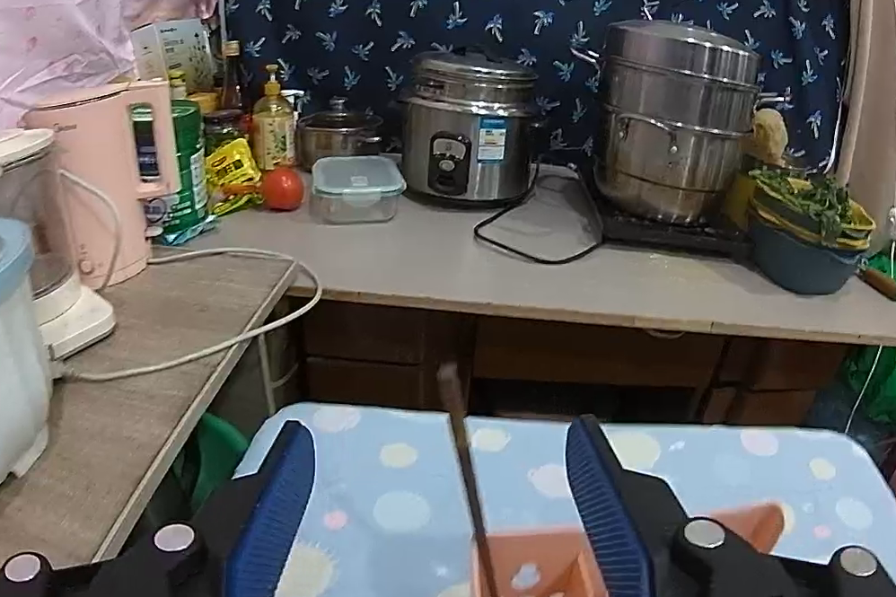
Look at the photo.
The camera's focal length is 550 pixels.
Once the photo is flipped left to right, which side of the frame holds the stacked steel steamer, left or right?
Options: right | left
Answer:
left
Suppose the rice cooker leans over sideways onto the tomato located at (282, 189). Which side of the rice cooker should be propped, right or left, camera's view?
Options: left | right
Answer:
left
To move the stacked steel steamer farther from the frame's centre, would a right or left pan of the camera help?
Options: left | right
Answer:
left
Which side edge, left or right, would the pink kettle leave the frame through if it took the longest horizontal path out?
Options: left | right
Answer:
right
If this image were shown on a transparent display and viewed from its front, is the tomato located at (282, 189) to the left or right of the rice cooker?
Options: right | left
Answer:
left
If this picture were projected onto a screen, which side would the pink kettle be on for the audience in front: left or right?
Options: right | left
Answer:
left
